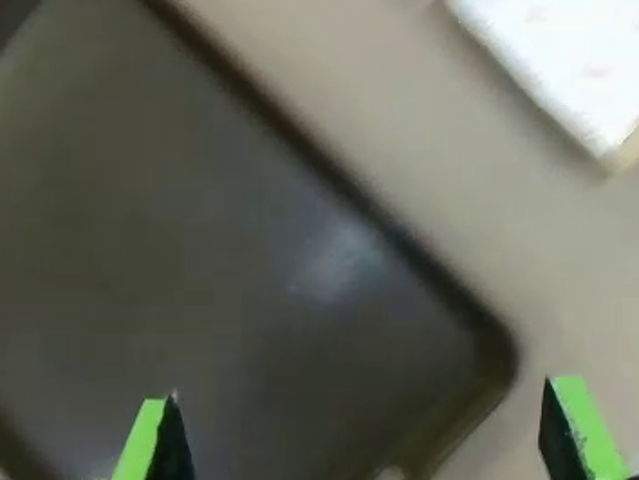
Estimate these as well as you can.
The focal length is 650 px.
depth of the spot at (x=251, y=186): 0.36 m
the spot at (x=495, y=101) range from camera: 0.35 m
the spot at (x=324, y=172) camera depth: 0.36 m
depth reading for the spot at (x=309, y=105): 0.36 m
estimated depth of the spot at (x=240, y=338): 0.37 m
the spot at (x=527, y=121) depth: 0.35 m
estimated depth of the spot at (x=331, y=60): 0.36 m
